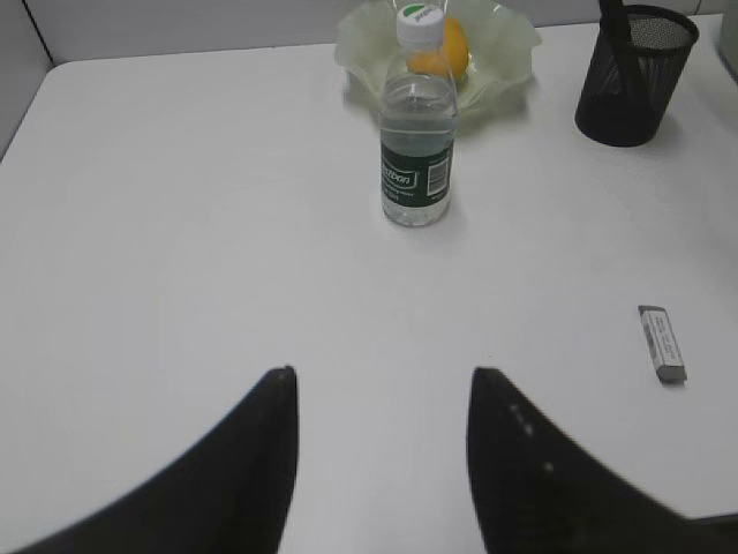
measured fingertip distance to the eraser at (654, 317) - 350 mm.
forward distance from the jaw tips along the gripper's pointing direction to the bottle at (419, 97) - 315 mm.
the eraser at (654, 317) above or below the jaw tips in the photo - Above.
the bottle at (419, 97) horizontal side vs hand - Right.
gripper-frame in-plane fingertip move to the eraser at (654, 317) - 198 mm to the right; 110 mm down.
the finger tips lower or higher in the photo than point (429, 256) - Lower.
